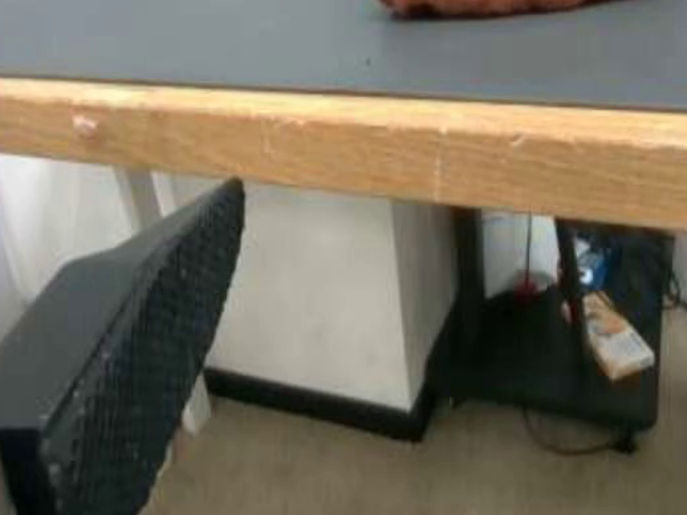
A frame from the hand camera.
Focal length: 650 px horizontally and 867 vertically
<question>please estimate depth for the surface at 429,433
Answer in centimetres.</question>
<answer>123</answer>
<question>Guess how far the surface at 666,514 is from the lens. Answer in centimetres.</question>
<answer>101</answer>
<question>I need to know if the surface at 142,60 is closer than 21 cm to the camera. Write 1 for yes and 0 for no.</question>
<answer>0</answer>
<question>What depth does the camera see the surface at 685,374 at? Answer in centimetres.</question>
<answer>120</answer>
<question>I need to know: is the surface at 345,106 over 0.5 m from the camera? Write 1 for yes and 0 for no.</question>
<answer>0</answer>
